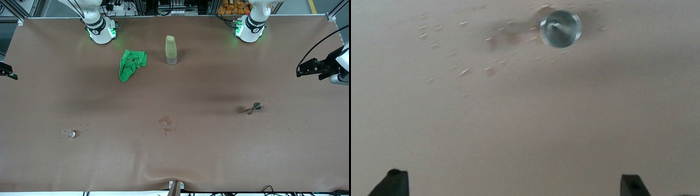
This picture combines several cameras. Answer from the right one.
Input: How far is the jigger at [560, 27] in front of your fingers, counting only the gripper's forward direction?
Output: Looking down the gripper's axis, the fingertips are behind the jigger at [560, 27] by 29.4 cm.
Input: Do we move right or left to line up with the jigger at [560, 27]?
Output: Relative to my fingers, the jigger at [560, 27] is on my right.
